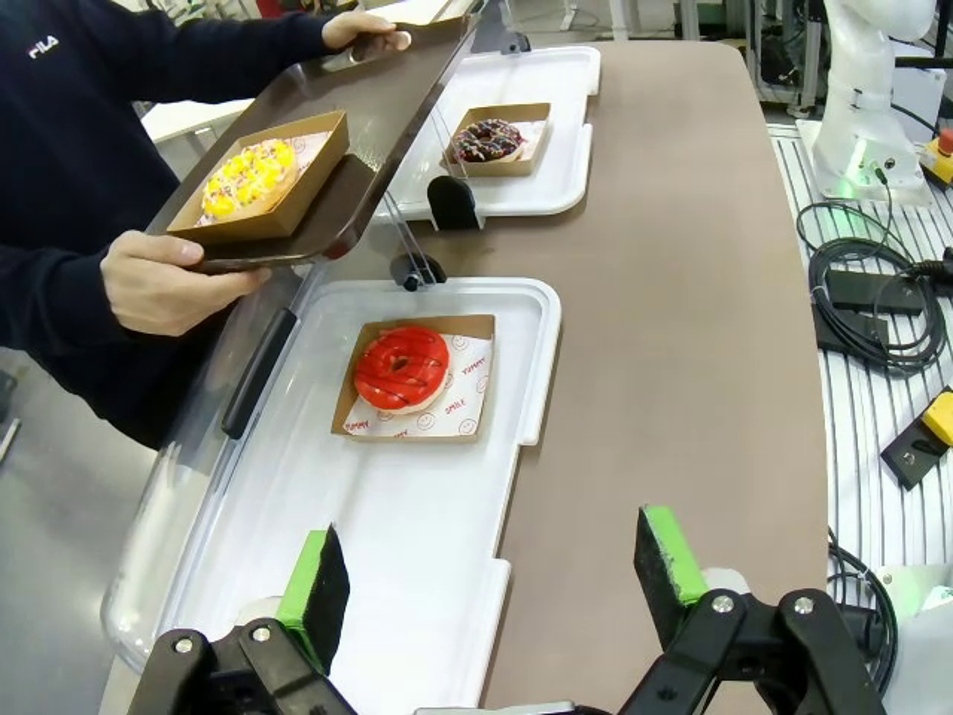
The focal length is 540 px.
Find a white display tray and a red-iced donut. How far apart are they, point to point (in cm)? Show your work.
White display tray: pixel (557, 75), depth ≈ 81.3 cm
Red-iced donut: pixel (402, 368), depth ≈ 50.0 cm
Offset across the image ≈ 53.3 cm
Depth offset = 81.3 - 50.0 = 31.3 cm
Distance = √(offset across the image² + depth offset²) = √(53.3² + 31.3²) = 61.8 cm
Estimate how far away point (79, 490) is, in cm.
181.2
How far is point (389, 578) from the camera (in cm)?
41.9
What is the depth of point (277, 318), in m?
0.336
